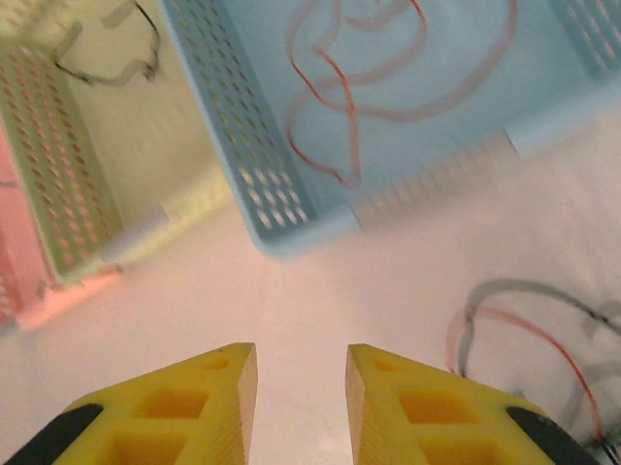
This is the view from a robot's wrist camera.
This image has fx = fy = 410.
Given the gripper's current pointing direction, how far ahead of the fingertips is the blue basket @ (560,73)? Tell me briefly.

176 millimetres or so.

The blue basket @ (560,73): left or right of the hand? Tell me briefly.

Right!

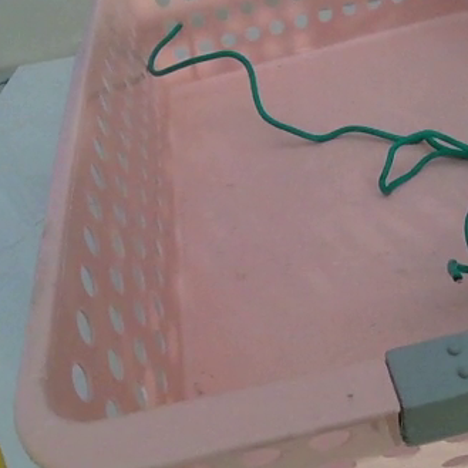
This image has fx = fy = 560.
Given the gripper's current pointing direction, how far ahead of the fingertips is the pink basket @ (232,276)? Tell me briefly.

125 millimetres or so.

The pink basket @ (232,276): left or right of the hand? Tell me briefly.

Left!

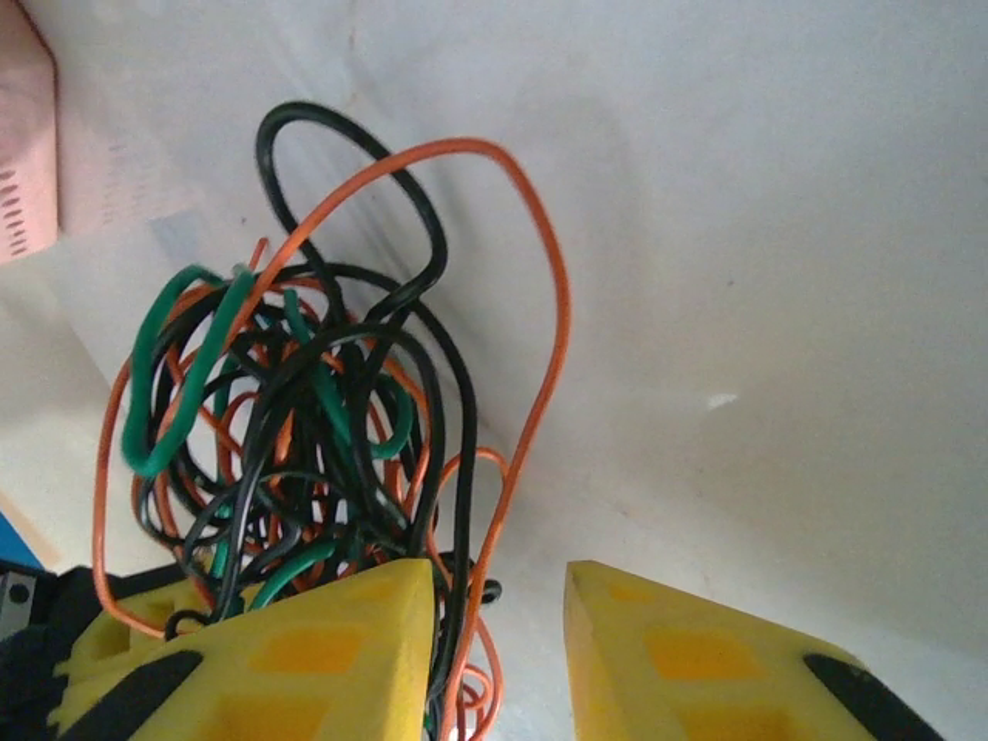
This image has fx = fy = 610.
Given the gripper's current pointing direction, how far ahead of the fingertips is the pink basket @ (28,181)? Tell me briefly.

204 millimetres or so.

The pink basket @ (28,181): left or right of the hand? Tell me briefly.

Left!

